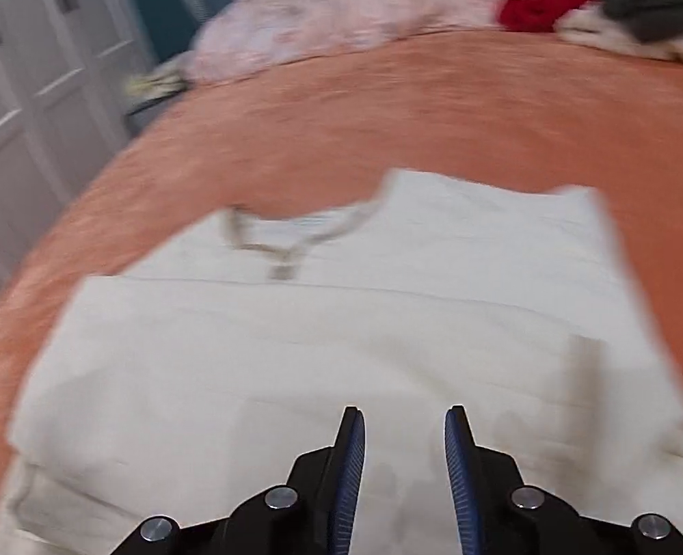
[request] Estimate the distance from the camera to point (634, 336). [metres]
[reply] About 0.185 meters
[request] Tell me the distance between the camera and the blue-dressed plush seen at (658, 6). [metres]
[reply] Not in the image
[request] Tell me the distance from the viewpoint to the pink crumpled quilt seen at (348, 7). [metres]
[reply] About 1.043 meters
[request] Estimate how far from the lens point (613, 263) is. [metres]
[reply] About 0.230 meters
